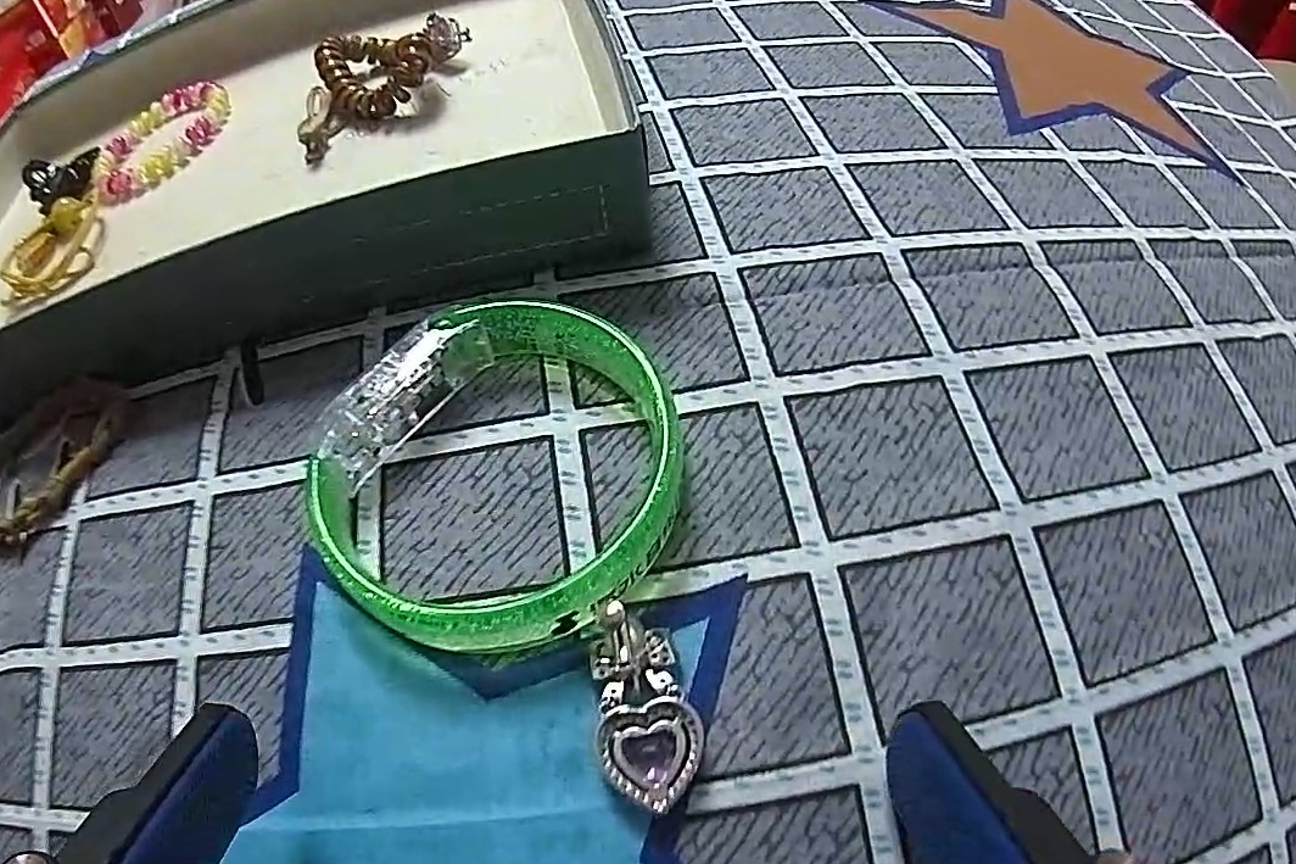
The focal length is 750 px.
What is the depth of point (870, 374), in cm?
15.0
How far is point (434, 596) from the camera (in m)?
0.140
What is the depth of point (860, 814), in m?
0.109
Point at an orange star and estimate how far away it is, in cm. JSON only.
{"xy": [1053, 70], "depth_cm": 20.7}
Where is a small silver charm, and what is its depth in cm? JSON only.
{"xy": [647, 724], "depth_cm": 11.8}
